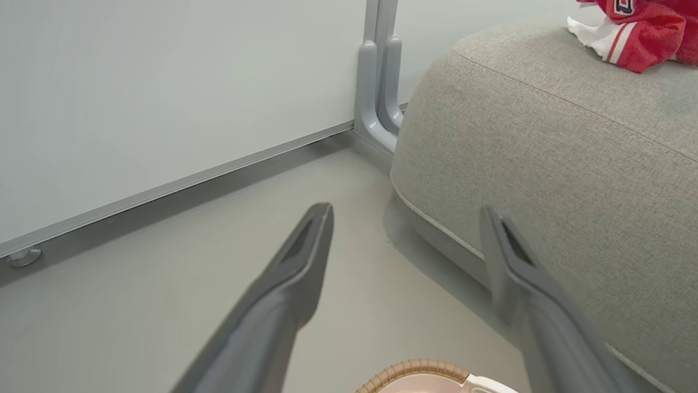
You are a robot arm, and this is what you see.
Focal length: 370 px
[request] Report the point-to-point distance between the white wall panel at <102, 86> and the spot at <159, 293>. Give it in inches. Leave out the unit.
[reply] 9.6
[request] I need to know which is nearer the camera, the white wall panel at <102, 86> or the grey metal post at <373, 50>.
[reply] white wall panel
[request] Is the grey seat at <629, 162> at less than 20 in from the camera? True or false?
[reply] true
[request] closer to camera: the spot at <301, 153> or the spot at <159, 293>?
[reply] spot at <159, 293>
